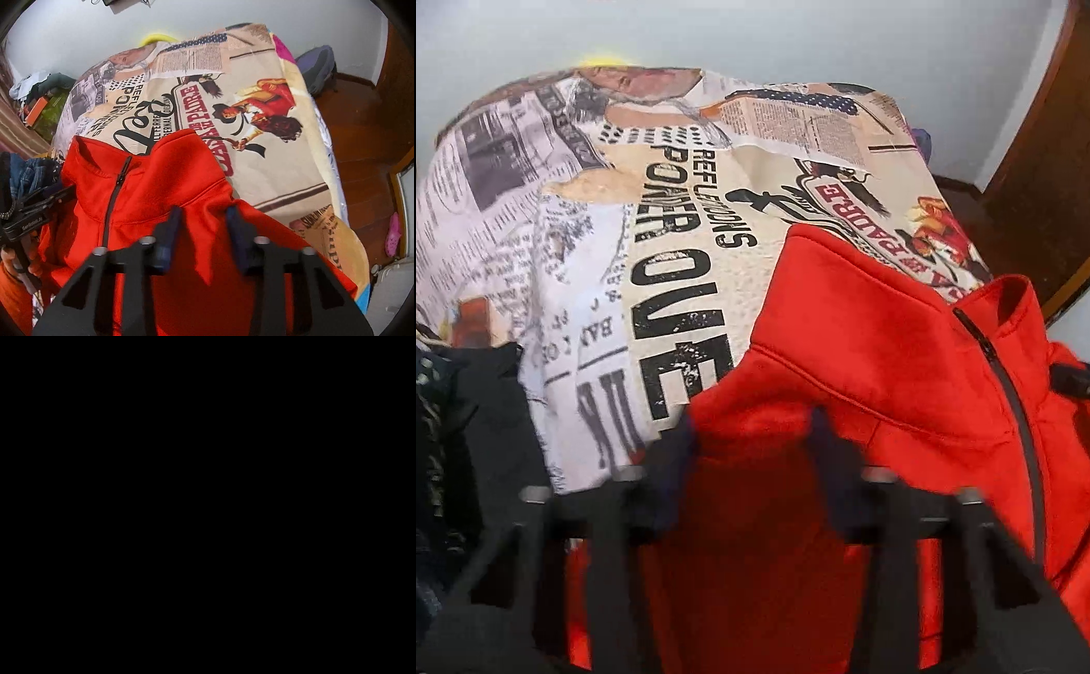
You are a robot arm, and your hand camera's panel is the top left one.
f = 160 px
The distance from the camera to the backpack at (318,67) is 64.8 cm.
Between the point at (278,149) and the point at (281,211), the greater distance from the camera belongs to the point at (278,149).
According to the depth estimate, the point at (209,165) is 12.4 cm from the camera.
